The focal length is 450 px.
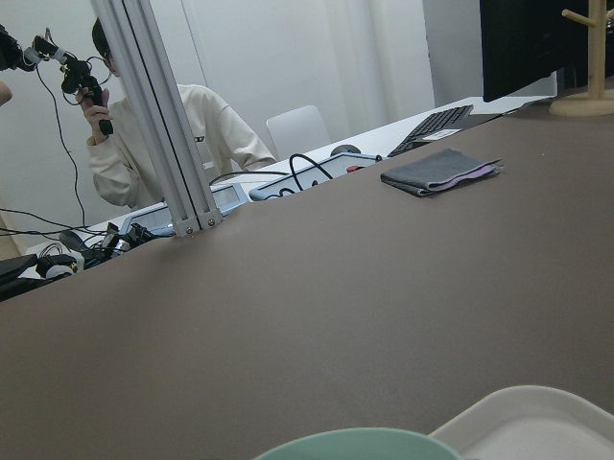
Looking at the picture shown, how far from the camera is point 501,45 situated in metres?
0.864

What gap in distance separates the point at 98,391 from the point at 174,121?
0.359 meters

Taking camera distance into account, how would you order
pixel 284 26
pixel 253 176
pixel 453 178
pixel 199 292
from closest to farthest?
pixel 199 292 < pixel 453 178 < pixel 253 176 < pixel 284 26

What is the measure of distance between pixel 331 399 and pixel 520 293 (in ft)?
0.552

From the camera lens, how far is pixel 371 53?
2551 mm

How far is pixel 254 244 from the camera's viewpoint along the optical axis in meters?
0.551

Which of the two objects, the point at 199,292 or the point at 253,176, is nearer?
the point at 199,292

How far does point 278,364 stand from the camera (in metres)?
0.329

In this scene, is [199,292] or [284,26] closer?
[199,292]

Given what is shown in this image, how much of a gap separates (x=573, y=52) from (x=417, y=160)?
0.617 meters

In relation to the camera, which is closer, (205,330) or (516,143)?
(205,330)

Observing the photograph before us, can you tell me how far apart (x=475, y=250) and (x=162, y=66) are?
0.433 m

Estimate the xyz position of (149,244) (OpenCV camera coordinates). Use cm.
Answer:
(-22.7, 1.7, 64.1)

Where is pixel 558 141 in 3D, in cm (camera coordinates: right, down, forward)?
(36.8, -13.4, 65.2)

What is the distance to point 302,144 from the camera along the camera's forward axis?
230.2cm

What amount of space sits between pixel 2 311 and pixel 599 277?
633 mm

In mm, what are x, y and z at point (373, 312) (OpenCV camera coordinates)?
(54, 65, 362)

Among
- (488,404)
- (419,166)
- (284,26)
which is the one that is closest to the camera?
(488,404)

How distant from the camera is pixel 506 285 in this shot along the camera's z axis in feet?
1.166

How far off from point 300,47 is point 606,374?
8.626 ft

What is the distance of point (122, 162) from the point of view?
4.752ft

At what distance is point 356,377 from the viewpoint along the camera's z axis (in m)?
0.298

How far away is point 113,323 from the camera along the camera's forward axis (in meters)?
0.450
